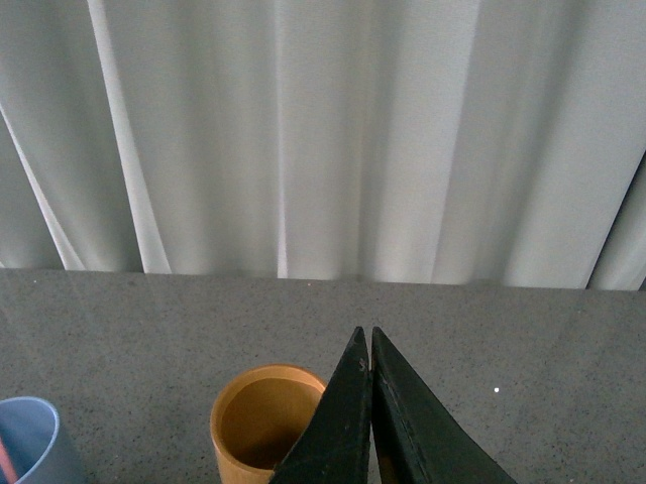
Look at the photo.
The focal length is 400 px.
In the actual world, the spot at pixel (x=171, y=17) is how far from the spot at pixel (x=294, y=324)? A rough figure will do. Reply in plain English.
I'd say 370 mm.
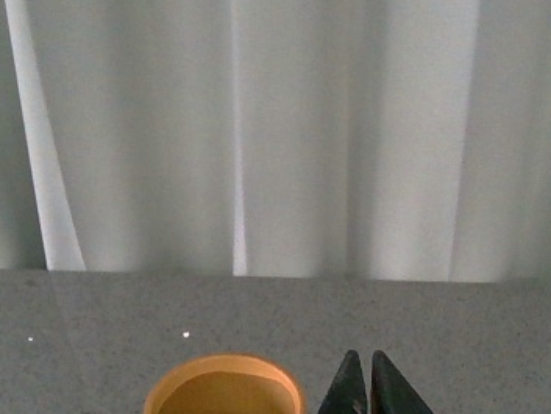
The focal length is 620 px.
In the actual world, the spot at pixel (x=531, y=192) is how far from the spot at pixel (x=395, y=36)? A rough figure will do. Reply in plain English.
I'd say 209 mm.
